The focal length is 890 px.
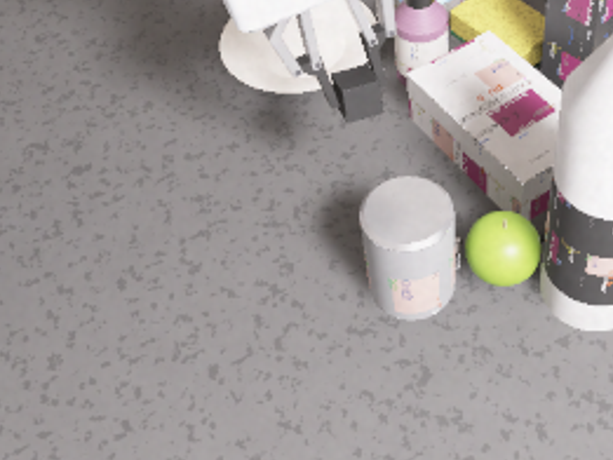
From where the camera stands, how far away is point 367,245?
70.3 centimetres

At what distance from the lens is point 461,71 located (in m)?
0.84

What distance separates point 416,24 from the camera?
854mm

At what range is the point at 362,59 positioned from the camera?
933 mm

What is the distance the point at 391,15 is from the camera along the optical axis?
0.62 m

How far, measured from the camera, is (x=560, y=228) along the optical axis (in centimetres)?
65.5

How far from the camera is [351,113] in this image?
2.161 ft

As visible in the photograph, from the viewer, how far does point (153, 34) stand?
1.03 meters
